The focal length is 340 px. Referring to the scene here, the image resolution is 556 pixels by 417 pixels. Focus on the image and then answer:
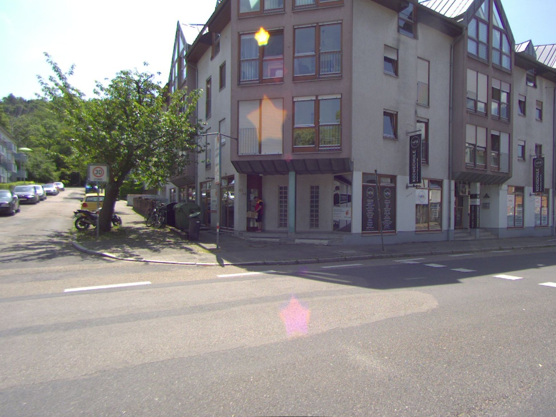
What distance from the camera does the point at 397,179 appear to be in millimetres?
15812

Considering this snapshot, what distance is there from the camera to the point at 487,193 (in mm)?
20364

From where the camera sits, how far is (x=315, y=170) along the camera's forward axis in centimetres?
1566

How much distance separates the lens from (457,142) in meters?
17.3

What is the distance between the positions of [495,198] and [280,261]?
16584 millimetres

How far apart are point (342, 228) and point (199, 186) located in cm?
999

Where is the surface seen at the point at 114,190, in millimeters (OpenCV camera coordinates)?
(-7089, -746, 15237)

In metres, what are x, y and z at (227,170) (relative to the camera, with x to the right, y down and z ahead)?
(-2.45, -1.75, 16.76)

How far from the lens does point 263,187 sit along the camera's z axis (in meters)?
16.5

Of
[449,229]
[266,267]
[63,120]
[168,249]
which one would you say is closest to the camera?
[266,267]

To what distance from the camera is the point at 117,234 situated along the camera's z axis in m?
13.8

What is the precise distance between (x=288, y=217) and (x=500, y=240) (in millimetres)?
10837

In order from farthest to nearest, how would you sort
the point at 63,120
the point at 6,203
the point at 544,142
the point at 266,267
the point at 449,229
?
the point at 544,142 > the point at 6,203 > the point at 449,229 > the point at 63,120 > the point at 266,267

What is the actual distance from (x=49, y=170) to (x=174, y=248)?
220ft

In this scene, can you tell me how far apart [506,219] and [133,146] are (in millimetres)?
25978

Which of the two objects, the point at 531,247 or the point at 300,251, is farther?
the point at 531,247

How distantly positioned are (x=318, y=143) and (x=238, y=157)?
3412 millimetres

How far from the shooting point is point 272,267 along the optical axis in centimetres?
908

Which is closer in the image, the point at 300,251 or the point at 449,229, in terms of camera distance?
the point at 300,251

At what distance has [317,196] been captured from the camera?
1569 centimetres

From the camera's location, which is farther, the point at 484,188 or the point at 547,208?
the point at 547,208

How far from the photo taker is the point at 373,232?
15.1 meters

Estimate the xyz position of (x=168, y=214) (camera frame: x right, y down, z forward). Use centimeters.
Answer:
(-567, 32, 1806)
